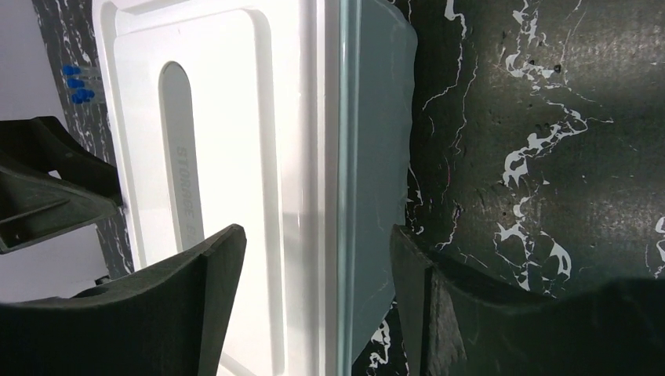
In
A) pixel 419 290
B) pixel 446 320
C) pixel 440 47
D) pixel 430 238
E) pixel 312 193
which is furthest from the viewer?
pixel 430 238

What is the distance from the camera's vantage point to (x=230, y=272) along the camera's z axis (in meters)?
0.13

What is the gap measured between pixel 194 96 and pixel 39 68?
792mm

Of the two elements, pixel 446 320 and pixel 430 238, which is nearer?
pixel 446 320

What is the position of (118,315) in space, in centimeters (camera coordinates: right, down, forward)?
(-3.8, 2.2, 6.0)

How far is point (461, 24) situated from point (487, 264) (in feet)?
0.62

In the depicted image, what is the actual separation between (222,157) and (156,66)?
0.08 m

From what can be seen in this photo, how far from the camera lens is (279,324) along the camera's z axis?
204mm

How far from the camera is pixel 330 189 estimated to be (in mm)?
165

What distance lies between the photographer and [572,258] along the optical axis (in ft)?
0.80

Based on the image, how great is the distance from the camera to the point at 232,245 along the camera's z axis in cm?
13.0

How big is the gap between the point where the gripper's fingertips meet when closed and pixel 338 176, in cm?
3.3

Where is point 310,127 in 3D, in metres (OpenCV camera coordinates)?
(-0.010, -0.029, 0.156)

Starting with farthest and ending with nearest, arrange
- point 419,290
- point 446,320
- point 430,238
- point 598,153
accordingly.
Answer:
point 430,238, point 598,153, point 419,290, point 446,320

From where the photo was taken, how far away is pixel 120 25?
22.7 centimetres

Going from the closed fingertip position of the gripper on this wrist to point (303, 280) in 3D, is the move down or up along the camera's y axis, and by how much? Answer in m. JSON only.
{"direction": "down", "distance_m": 0.029}

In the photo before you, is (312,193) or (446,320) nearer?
(446,320)

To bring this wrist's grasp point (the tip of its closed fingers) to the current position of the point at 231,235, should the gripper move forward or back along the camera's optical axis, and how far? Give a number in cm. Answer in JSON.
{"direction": "back", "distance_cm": 2.1}

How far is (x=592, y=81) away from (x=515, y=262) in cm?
13.7

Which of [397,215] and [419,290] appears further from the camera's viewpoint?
[397,215]

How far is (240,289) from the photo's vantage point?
0.709ft

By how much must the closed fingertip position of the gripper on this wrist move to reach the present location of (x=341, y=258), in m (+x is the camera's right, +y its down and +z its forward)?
(0.012, 0.018, 0.032)

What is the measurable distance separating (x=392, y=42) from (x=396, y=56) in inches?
0.47

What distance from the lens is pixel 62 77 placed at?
0.68 metres

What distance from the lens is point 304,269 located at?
0.579 ft

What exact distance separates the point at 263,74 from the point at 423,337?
0.435 ft

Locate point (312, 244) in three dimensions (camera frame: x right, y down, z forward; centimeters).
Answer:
(-1.0, 2.6, 17.2)
